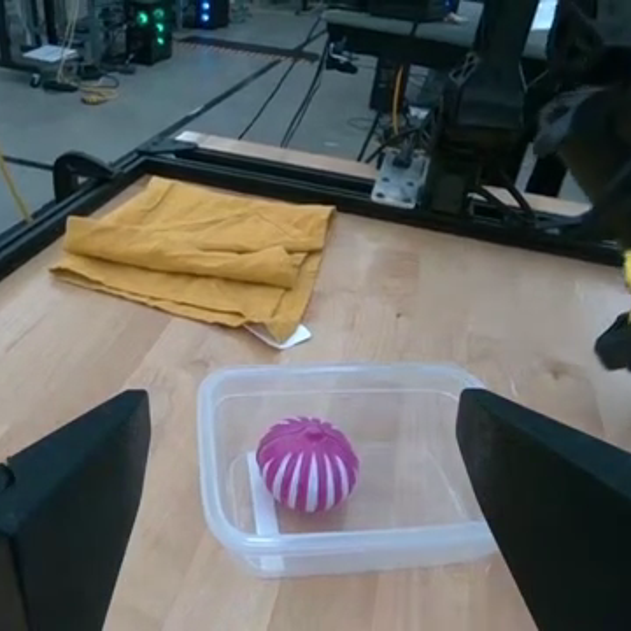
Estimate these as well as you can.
To pick up the striped magenta fruit, how wide is it across? No need to be exact. Tell me briefly. About 2 inches across.
what depth is the striped magenta fruit at
No need to be exact. Tell me briefly. Looks like 12 inches.
